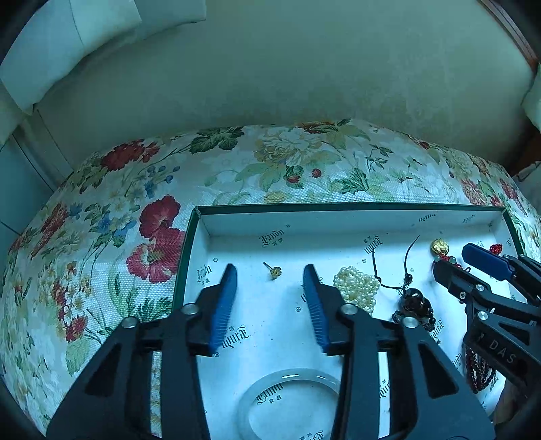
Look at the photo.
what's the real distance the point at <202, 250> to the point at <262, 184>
approximately 92 millimetres
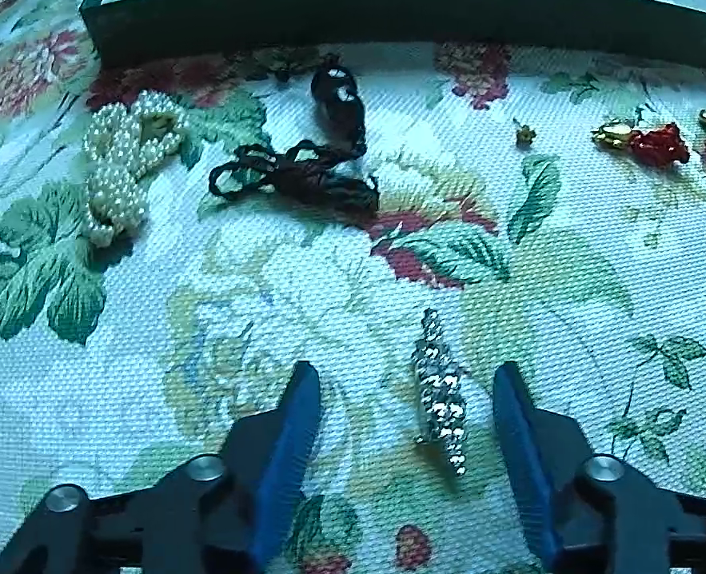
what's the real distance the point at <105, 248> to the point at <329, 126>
approximately 90 millimetres
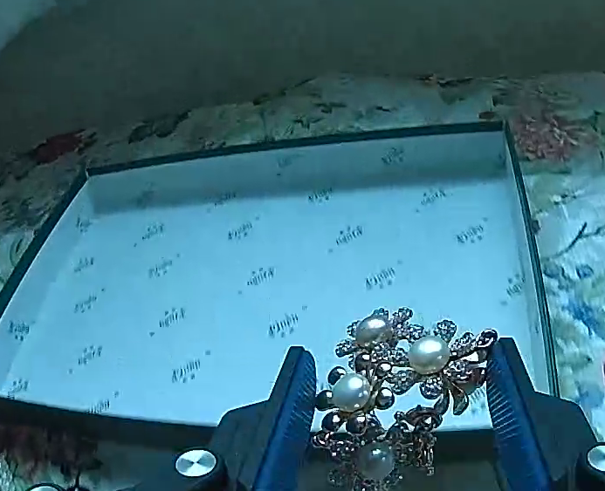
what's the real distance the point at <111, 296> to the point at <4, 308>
approximately 79 millimetres
